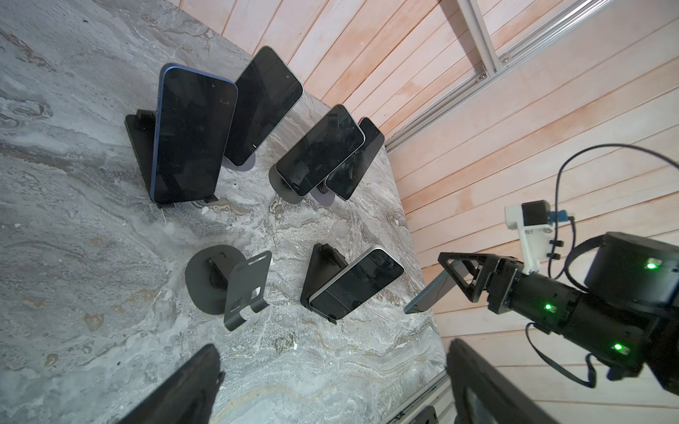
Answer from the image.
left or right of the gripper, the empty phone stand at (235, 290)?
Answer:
The empty phone stand at (235, 290) is positioned to the gripper's left.
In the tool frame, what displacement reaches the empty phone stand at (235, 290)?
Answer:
Using the gripper's own axes, the move from the fingertips to the empty phone stand at (235, 290) is 0.106 m left, 0.098 m down and 0.144 m forward.
